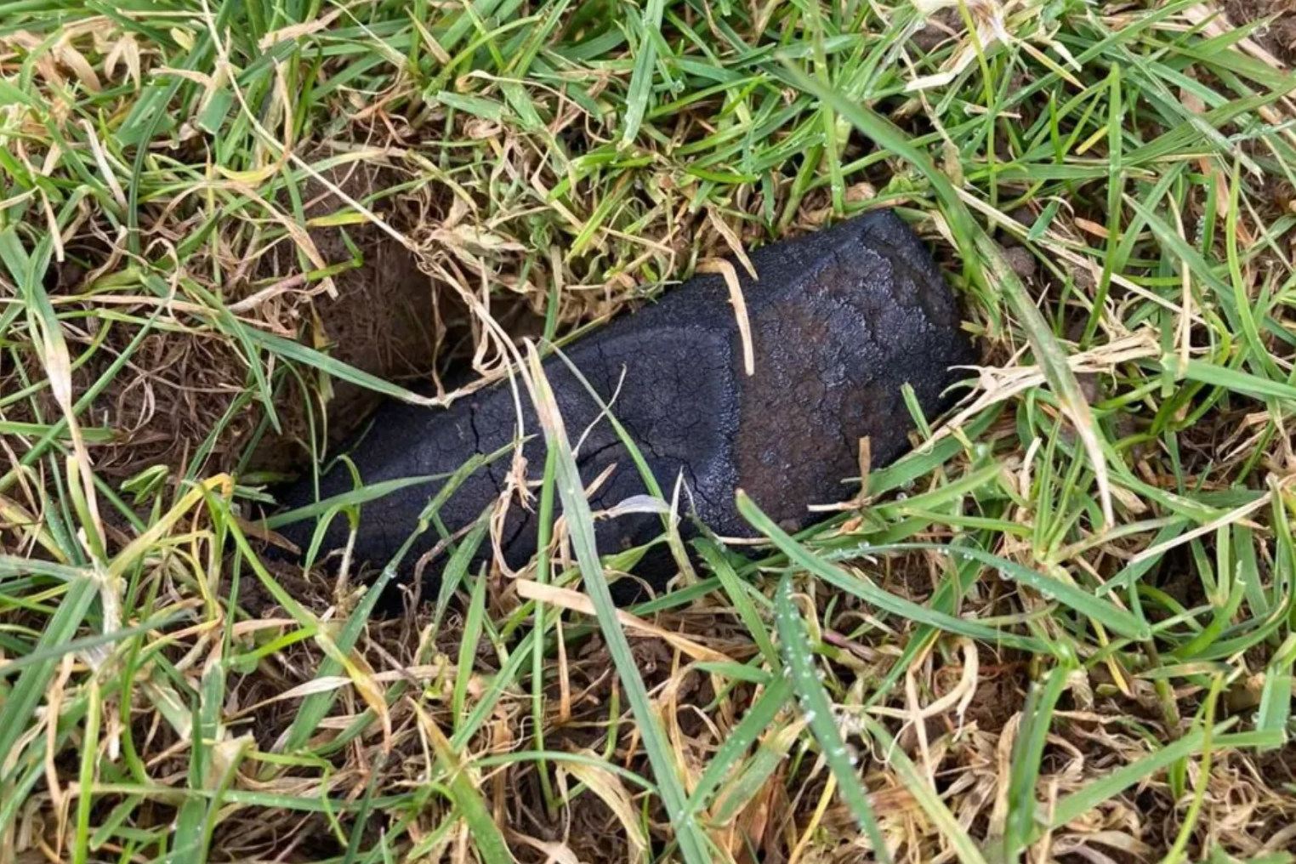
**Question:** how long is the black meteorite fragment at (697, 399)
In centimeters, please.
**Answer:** About 10.0 cm.

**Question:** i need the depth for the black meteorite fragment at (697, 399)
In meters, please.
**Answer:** About 0.229 m.

